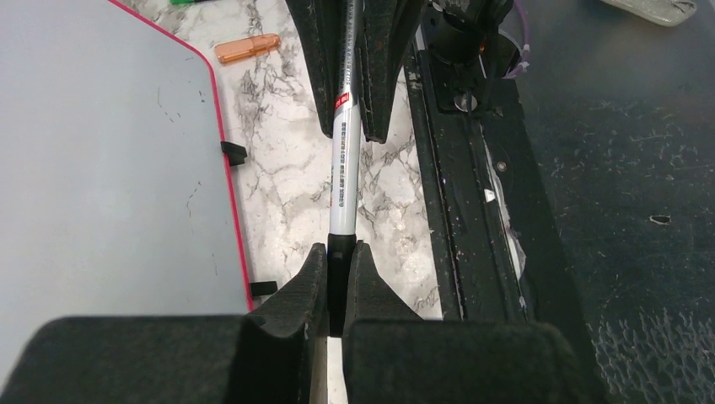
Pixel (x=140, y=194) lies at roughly 28.4 cm from the camera.
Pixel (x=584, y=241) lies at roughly 41.1 cm from the camera.
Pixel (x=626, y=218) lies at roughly 42.7 cm from the camera.
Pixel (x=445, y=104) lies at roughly 46.9 cm from the camera.
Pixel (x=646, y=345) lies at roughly 37.1 cm from the camera.
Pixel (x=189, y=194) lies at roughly 32.6 cm from the camera.
